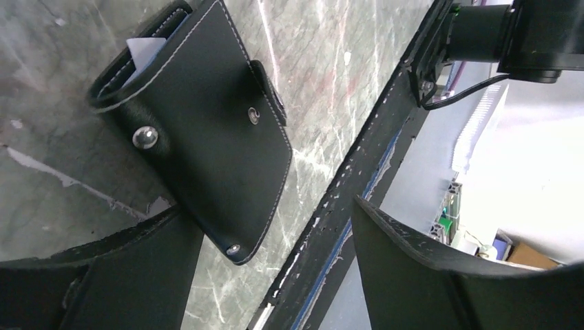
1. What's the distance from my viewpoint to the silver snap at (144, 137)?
90 millimeters
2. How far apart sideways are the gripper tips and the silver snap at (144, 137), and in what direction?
38 millimeters left
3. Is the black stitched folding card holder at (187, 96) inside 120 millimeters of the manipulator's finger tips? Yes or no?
yes
